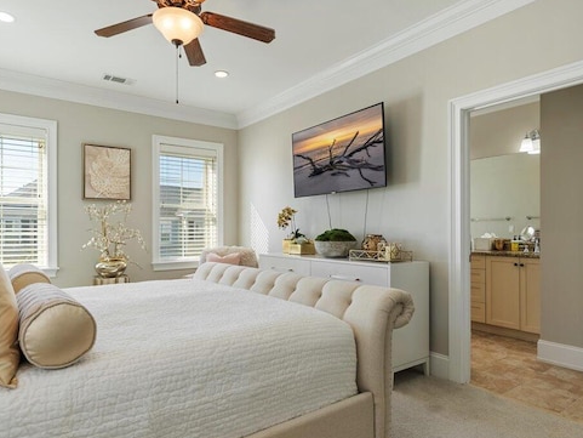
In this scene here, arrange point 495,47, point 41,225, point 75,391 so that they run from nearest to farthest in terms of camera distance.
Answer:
1. point 75,391
2. point 495,47
3. point 41,225

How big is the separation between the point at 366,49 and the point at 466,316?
240 cm

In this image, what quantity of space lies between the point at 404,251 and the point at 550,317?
143 cm

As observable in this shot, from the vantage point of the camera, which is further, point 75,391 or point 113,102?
point 113,102

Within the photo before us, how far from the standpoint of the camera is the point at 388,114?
345 centimetres

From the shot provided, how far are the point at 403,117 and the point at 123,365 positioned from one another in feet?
9.74

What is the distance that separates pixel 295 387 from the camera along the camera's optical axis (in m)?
1.45

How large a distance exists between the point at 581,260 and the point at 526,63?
66.5 inches

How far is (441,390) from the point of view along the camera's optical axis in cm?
273

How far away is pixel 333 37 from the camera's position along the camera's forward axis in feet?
10.7

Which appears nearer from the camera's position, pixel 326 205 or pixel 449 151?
pixel 449 151

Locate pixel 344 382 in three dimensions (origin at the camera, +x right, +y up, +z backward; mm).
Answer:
(224, -702, -1618)

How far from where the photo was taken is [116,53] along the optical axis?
341 cm

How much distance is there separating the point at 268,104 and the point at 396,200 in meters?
2.28

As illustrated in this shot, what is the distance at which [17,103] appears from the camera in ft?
12.4

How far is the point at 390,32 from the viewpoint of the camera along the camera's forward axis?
3.22 m

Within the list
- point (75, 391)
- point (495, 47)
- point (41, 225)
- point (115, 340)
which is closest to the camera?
point (75, 391)

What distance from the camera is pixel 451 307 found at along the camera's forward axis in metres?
2.92

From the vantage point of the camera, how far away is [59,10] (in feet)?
8.82

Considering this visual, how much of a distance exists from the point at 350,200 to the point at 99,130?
9.77ft

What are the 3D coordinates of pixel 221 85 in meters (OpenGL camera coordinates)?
(-0.80, 1.50, -4.27)

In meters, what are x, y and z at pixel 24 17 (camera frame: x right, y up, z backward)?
(-2.02, 1.52, -2.75)

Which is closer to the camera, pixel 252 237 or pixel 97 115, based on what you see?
pixel 97 115
